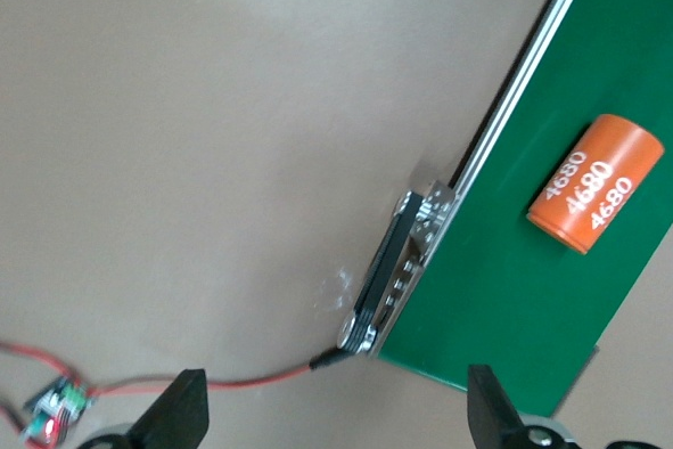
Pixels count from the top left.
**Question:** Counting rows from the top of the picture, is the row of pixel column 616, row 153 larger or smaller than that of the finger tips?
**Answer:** smaller

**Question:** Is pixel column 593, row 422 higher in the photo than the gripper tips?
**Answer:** no

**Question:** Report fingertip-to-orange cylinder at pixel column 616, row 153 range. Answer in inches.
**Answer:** 8.8 inches

